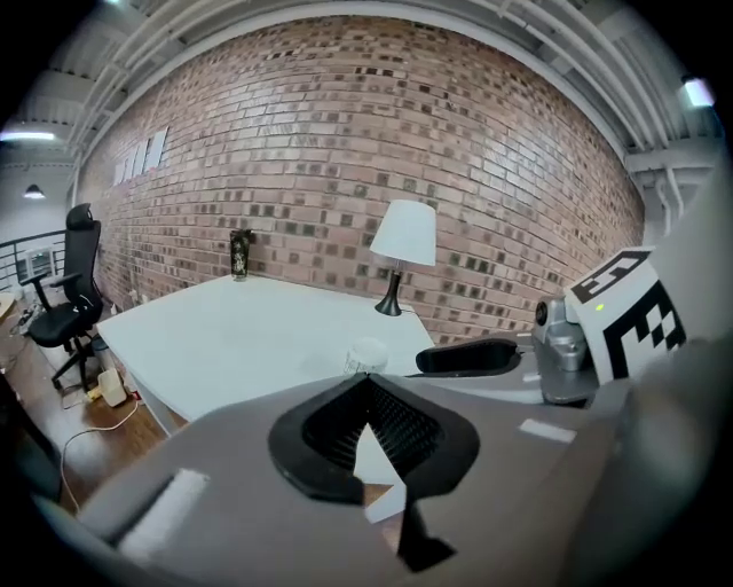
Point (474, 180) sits 23 inches from the camera.
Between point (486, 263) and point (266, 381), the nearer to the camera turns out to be point (266, 381).
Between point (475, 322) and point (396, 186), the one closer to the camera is point (396, 186).
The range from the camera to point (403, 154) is 22 inches.
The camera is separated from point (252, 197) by 24 inches.
